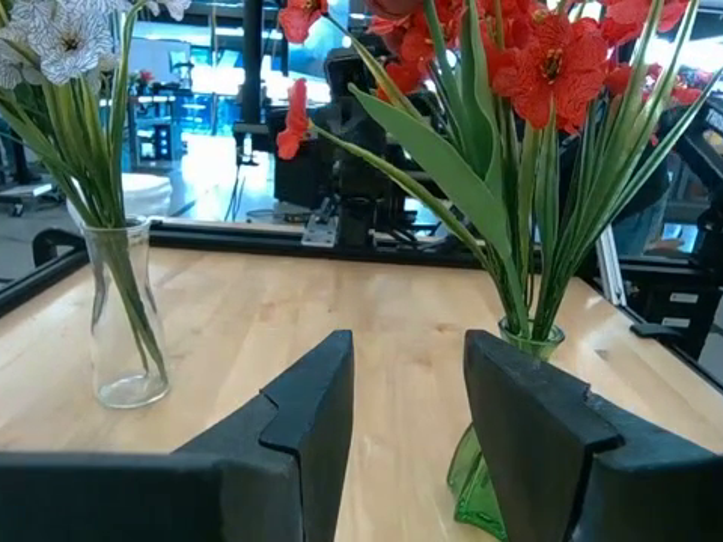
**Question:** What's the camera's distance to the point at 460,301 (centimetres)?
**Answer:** Roughly 64.2 centimetres from the viewpoint.

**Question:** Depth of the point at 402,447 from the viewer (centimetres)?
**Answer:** 36.2 centimetres, roughly.

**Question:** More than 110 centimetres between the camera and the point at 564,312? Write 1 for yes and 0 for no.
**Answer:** 0

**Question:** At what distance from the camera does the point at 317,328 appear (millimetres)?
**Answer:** Maybe 536 millimetres.

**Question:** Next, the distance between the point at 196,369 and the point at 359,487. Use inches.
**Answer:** About 7.8 inches apart.

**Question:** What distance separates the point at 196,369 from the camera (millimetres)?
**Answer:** It's roughly 442 millimetres from the lens.

